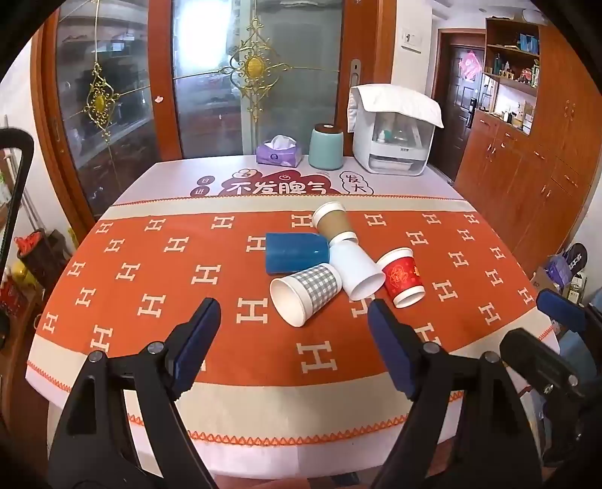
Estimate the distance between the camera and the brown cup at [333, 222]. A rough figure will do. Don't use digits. forty-one centimetres
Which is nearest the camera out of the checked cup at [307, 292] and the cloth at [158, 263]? the checked cup
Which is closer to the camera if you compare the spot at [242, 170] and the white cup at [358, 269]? the white cup at [358, 269]
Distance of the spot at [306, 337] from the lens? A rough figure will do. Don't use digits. thirty centimetres
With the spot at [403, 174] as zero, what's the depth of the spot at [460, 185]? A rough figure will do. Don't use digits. one hundred thirty centimetres
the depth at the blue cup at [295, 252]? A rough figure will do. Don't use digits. thirty-six centimetres
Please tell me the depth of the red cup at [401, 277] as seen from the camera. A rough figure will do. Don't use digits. thirty-two centimetres
